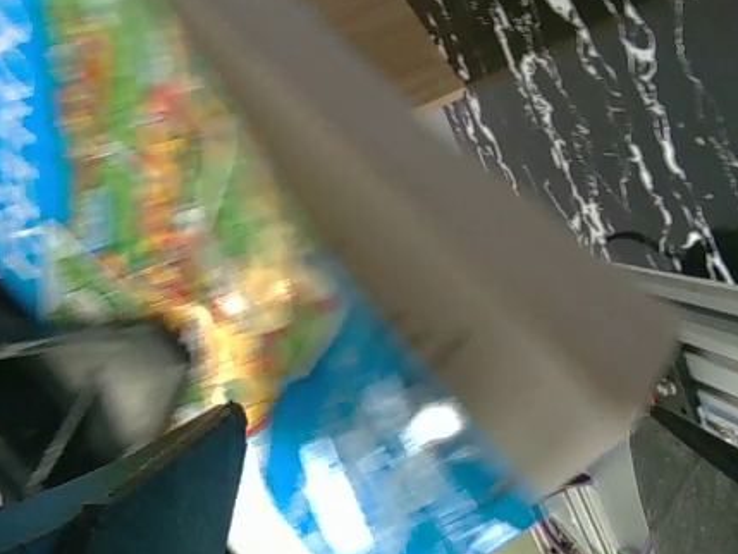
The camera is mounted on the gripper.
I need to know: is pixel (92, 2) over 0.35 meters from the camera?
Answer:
No
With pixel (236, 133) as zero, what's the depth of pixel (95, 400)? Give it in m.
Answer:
0.060 meters
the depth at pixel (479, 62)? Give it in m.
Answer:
0.560 meters
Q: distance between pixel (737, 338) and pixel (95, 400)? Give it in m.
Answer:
0.335 meters
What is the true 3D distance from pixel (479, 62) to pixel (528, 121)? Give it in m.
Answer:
0.079 meters
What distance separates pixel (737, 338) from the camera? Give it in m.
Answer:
0.365 meters
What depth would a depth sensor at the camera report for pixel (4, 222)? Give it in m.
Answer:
0.204 meters
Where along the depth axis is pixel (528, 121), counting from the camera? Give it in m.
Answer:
0.514 meters
